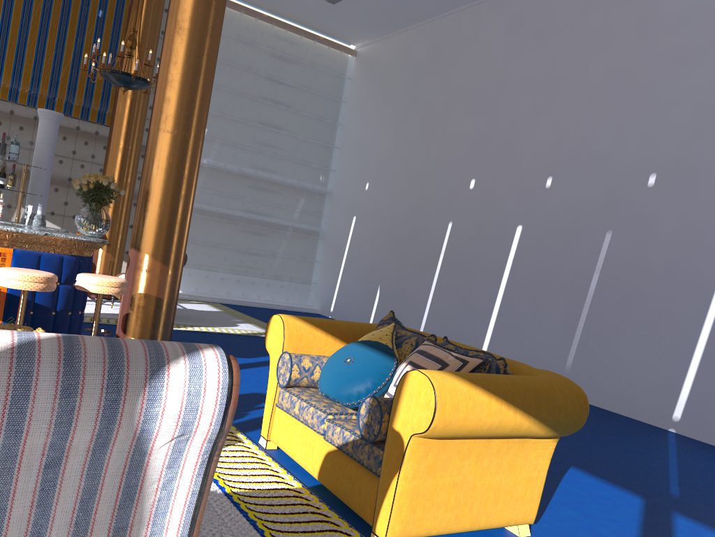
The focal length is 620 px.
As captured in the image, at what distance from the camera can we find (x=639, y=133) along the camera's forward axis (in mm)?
7497

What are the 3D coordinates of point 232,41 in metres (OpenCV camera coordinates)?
(-2.68, -4.50, 11.96)

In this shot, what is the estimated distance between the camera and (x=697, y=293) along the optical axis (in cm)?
667

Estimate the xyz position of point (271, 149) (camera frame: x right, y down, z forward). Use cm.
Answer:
(-202, -257, 1265)

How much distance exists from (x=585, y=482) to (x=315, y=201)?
989cm

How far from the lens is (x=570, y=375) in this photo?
7871 millimetres

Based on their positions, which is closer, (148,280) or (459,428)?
(459,428)

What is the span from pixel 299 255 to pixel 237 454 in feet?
31.9

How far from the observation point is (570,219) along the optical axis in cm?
819

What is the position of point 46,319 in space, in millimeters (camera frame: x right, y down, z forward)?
(-2642, 364, 5045)

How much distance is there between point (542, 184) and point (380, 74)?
17.3ft

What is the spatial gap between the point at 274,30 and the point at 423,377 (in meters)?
11.4

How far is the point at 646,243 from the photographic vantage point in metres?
7.24

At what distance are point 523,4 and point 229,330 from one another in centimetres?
655

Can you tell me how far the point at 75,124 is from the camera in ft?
35.4

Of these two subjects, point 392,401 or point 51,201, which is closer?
point 392,401

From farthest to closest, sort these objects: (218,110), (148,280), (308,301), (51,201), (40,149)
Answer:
1. (308,301)
2. (218,110)
3. (51,201)
4. (40,149)
5. (148,280)

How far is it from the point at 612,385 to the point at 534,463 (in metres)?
4.75

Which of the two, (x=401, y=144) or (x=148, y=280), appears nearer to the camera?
(x=148, y=280)

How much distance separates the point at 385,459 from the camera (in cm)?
275

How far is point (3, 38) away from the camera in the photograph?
994cm

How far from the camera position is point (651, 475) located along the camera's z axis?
476cm

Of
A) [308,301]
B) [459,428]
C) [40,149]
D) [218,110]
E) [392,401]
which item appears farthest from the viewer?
[308,301]
